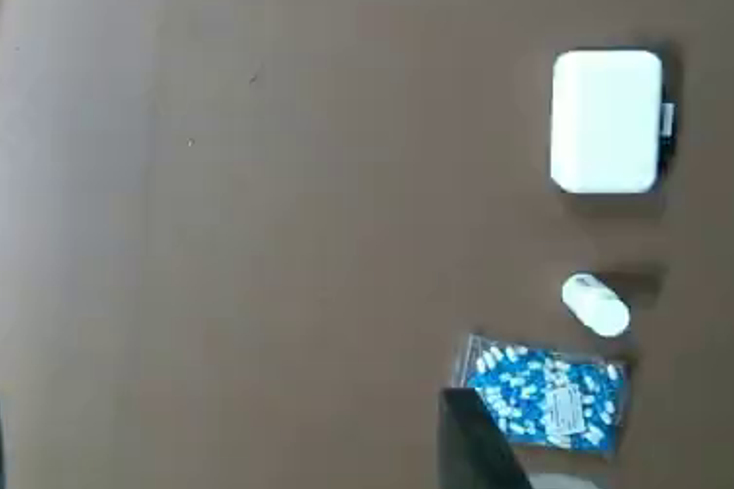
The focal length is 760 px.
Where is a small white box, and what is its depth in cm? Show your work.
Position in the image: (608, 106)
Edges: (610, 49), (610, 193)
Apparent span = 193 − 49 = 144 px
Actual span ≈ 10.9 cm
Depth = focal length × actual span / apparent span = 760 × 10.9 / 144 = 57.5 cm
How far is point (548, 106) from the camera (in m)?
0.596
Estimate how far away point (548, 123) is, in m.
0.598
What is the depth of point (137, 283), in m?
0.625
